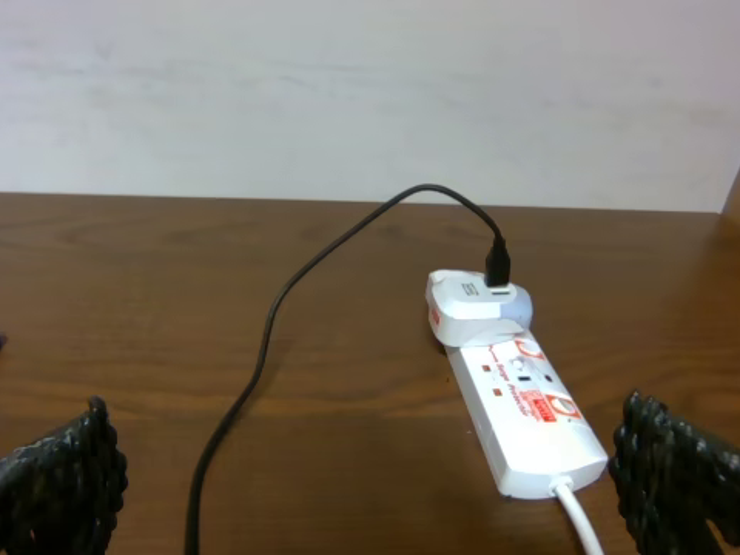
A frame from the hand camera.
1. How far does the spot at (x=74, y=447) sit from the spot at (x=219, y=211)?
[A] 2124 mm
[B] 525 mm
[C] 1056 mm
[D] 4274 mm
[B]
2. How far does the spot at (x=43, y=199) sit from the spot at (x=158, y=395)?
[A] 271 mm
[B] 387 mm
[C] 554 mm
[B]
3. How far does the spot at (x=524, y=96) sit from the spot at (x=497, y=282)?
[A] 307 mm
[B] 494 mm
[A]
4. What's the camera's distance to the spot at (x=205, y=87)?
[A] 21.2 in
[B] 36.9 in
[A]
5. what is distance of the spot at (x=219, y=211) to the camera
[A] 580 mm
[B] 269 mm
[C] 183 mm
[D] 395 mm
[A]
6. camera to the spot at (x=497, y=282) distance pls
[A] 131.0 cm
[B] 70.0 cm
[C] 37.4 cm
[C]
